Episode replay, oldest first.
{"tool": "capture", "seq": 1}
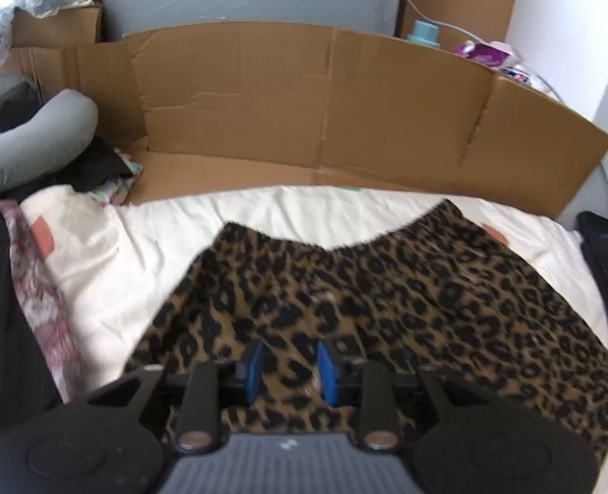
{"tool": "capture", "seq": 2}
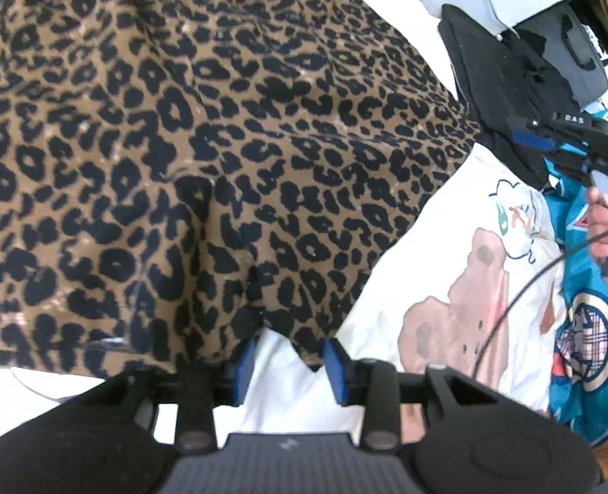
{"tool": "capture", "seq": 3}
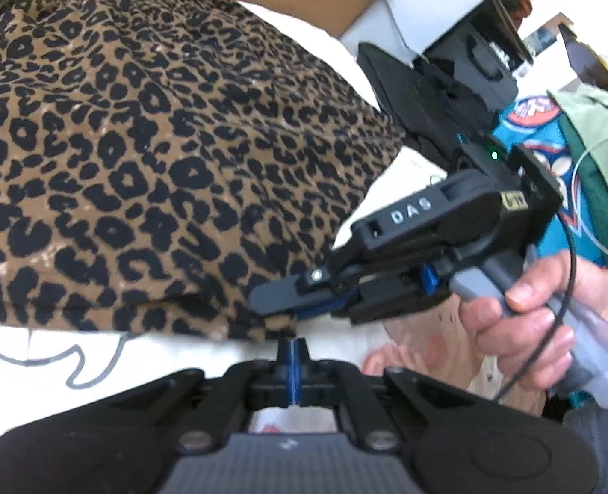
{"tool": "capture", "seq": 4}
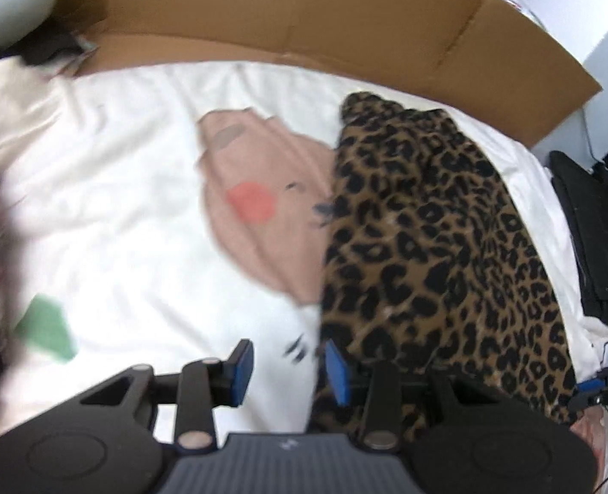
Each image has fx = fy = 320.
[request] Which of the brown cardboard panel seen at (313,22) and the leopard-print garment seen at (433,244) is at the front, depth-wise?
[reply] the leopard-print garment
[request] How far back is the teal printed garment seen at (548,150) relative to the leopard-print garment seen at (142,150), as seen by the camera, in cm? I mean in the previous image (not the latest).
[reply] 25.5 cm
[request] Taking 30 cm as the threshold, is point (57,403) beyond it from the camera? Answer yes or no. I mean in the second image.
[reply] no
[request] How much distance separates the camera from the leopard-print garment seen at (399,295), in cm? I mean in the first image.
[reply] 28.5 cm
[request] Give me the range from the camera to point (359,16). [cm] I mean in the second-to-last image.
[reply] 49.7 cm
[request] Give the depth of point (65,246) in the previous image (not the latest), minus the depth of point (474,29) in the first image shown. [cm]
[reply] -27.5 cm
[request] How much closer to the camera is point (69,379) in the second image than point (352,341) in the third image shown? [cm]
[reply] 10.3 cm
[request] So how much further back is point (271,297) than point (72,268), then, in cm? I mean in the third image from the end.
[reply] 5.4 cm
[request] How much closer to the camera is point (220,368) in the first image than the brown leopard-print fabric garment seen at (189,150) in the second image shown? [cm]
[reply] 9.9 cm
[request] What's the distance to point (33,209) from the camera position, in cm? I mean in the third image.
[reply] 13.0 cm
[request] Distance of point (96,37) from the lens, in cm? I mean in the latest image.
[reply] 29.8 cm
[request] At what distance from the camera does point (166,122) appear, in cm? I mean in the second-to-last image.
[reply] 20.8 cm
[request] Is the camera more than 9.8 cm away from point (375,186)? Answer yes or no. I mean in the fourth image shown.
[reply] yes
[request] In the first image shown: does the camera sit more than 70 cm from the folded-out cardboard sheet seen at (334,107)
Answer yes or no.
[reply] no
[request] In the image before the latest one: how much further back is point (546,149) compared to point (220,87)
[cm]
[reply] 19.1 cm
